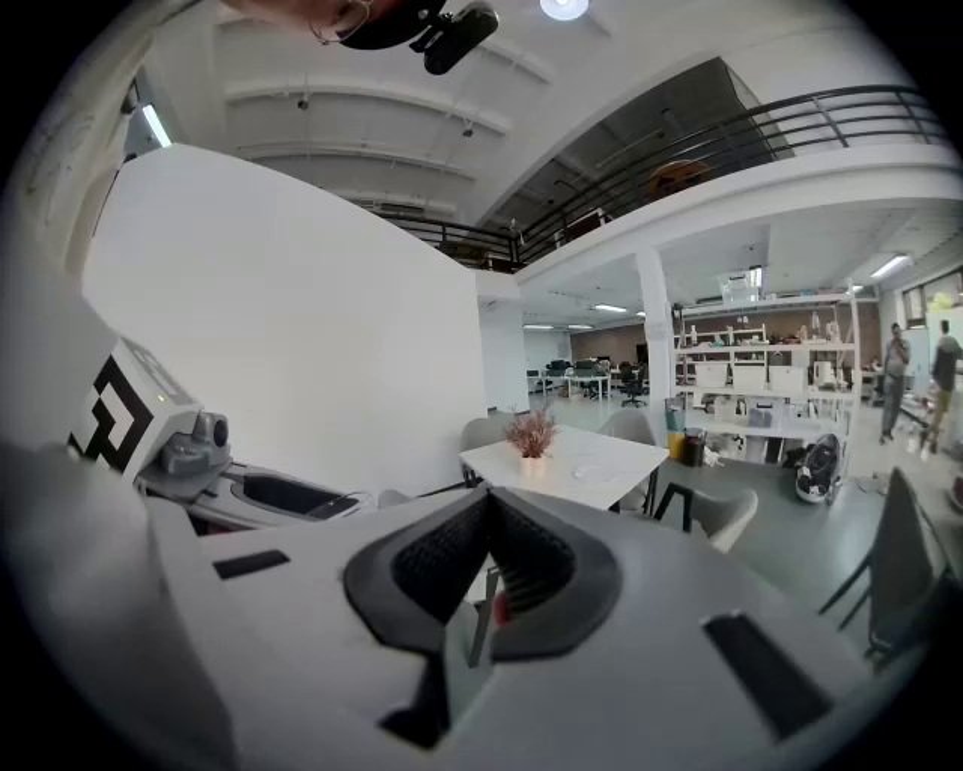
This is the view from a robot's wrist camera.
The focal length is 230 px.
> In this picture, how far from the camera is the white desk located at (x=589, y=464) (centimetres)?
82.6
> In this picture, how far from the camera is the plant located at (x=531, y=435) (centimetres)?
76.0
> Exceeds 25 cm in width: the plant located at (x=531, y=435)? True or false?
false
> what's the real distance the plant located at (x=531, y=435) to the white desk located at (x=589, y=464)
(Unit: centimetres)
29.4
